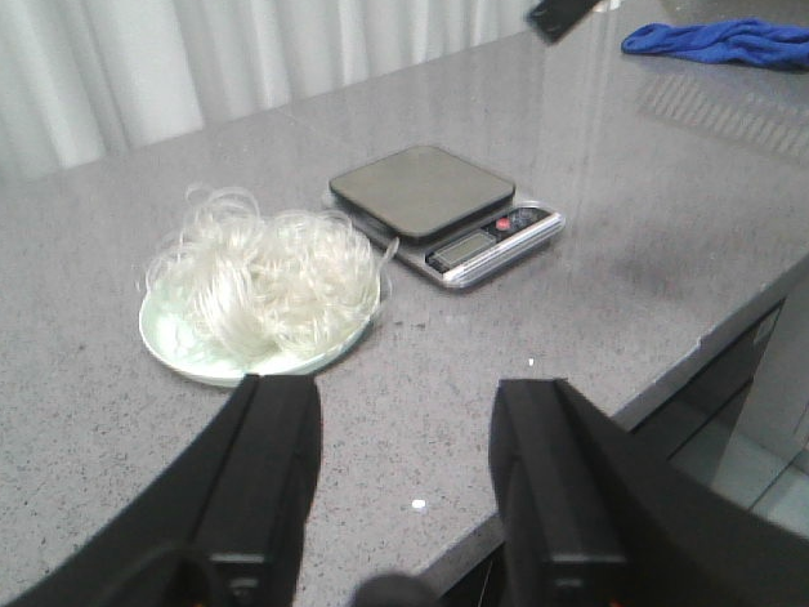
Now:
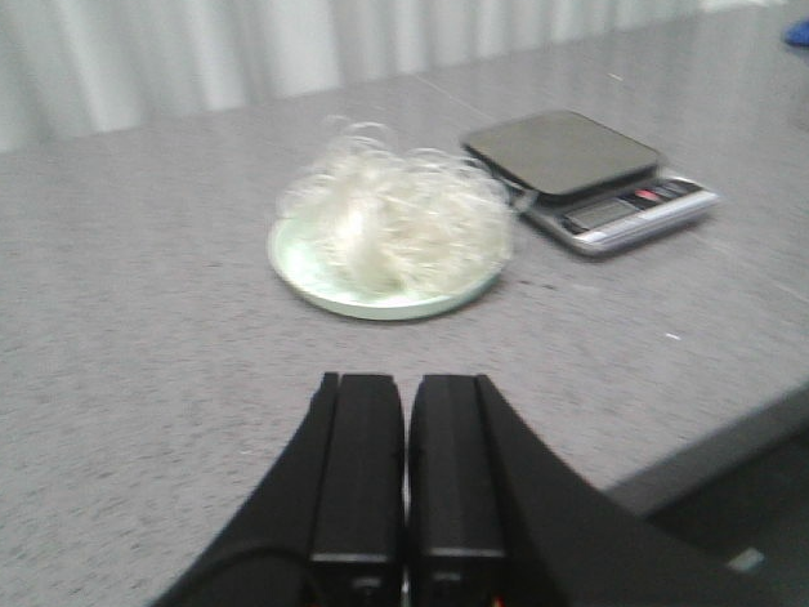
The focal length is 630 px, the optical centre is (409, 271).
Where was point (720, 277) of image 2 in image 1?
[572, 297]
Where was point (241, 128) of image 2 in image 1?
[100, 185]
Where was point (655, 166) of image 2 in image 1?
[510, 195]
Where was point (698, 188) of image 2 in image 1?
[548, 214]
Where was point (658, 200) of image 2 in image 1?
[514, 229]
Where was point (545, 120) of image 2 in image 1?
[406, 155]
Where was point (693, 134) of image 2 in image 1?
[544, 152]
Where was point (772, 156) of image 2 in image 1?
[613, 169]
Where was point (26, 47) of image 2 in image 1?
out of view
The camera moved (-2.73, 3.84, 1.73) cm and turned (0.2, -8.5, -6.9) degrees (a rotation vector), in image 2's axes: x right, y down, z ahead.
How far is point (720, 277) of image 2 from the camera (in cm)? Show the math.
In image 1: (572, 297)
Lens distortion: small
With the camera's turn undone = (572, 297) rotated by (-0.2, 8.5, 6.9) degrees = (672, 327)
Shift in y = 327 - 277 = 50 px
Pixels from centre = 327 - 271 = 56 px
Depth = (focal length × move down - pixels from centre × move ahead) / shift = (630 × 3.84 - 56 × 1.73) / 50 = (2419.2 - 96.88) / 50 = 2322.32 / 50 = 46.4 cm
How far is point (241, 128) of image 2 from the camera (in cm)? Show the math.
In image 1: (100, 185)
Lens distortion: small
With the camera's turn undone = (100, 185) rotated by (-0.2, 8.5, 6.9) degrees = (220, 163)
Shift in y = 163 - 128 = 35 px
Pixels from centre = 163 - 271 = -108 px
Depth = (focal length × move down - pixels from centre × move ahead) / shift = (630 × 3.84 - (-108) × 1.73) / 35 = (2419.2 - (-186.84)) / 35 = 2606.04 / 35 = 74.5 cm
